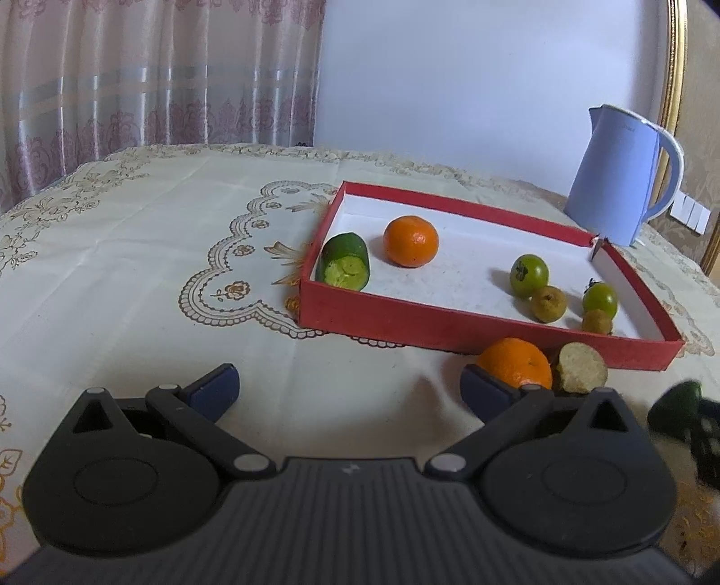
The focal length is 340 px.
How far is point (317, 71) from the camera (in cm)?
112.1
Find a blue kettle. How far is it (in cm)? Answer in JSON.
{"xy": [611, 191], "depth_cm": 42.0}
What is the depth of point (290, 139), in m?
1.24
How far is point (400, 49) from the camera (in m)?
0.97
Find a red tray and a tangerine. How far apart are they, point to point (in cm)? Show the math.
Red tray: pixel (461, 277), depth ≈ 26.6 cm
Tangerine: pixel (411, 240), depth ≈ 25.1 cm
Difference in the image plane ≈ 5.3 cm
Depth difference = 26.6 − 25.1 = 1.5 cm
Distance = √(difference in the image plane² + depth difference²) = √(5.3² + 1.5²) = 5.5 cm
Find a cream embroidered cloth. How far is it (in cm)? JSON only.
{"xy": [156, 267], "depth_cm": 23.0}
